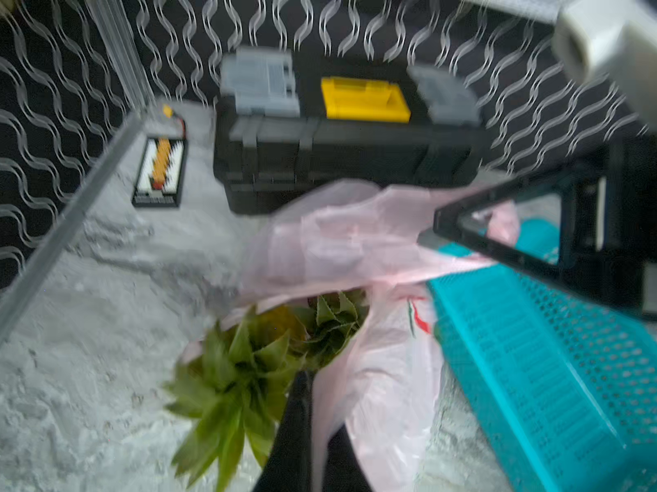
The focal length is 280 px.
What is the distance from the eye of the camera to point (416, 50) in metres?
0.493

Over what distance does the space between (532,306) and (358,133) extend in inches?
16.62

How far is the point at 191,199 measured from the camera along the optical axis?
47.8cm

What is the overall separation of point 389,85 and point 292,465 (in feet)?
1.651

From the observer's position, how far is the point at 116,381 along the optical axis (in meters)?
0.333

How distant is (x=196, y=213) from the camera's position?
0.465 m

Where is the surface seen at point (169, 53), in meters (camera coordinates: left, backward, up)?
(0.310, -0.505, 0.354)

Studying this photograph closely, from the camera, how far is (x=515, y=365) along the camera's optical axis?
453 mm

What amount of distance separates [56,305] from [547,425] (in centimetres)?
70.4

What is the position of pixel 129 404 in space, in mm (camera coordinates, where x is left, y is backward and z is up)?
(239, -326, -177)

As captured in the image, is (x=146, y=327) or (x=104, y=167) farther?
(x=104, y=167)

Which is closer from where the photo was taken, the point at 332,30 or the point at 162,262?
the point at 162,262

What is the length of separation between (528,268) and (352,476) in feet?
0.474

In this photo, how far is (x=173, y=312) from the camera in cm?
38.4

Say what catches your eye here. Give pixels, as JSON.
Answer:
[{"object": "pineapple", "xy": [242, 367]}]

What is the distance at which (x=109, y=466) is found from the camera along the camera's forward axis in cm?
29.7

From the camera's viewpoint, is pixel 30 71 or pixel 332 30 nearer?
pixel 30 71

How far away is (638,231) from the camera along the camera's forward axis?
13.2 cm
